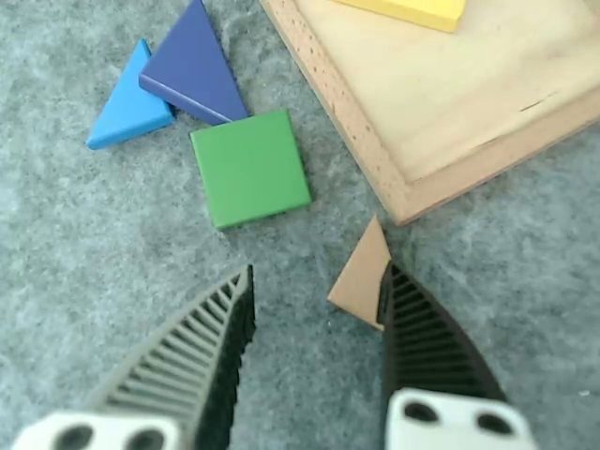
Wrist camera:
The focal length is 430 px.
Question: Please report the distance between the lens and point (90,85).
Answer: Approximately 15.6 centimetres

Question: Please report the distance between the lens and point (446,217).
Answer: Approximately 14.2 centimetres

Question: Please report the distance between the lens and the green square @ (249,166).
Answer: Approximately 13.1 centimetres

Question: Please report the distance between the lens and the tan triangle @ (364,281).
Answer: Approximately 12.8 centimetres

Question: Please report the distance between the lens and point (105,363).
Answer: Approximately 13.8 centimetres

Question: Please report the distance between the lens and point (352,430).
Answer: Approximately 13.4 centimetres

